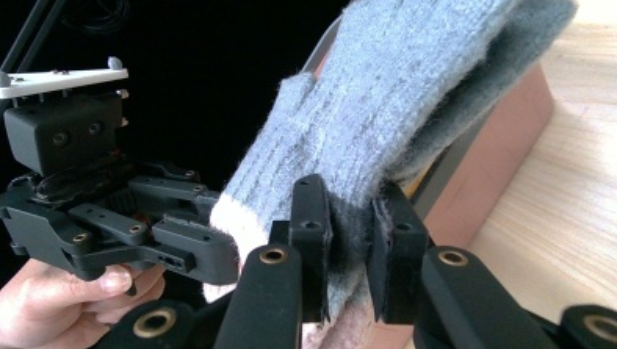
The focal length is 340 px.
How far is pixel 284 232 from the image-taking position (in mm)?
84

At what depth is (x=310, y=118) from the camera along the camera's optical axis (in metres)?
0.120

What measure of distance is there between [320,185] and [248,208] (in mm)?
60

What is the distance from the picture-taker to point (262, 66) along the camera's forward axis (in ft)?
2.898

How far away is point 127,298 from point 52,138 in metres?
0.096

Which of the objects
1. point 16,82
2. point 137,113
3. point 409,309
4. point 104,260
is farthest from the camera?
point 137,113

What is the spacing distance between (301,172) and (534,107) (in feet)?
0.570

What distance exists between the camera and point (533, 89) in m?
0.203

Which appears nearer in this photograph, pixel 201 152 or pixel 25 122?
pixel 25 122

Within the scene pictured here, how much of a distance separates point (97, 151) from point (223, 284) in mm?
117

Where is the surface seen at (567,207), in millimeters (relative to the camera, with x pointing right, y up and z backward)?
(155, -20, -202)

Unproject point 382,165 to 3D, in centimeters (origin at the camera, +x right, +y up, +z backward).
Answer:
(1.9, 0.2, -8.7)

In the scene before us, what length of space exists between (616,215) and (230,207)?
20.5 cm

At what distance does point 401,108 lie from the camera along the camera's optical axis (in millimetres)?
87

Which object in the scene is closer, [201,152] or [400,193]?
[400,193]

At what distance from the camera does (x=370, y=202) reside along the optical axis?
0.089 meters

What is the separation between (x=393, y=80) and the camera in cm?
9.2

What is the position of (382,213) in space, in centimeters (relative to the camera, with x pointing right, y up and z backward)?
(1.8, -0.9, -8.2)

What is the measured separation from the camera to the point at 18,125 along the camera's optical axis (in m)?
0.160

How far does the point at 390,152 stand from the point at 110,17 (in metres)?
0.856

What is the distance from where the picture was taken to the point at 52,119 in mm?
167

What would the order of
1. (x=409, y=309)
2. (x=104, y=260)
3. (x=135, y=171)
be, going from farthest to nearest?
(x=135, y=171) > (x=104, y=260) > (x=409, y=309)

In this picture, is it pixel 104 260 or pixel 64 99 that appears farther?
pixel 64 99
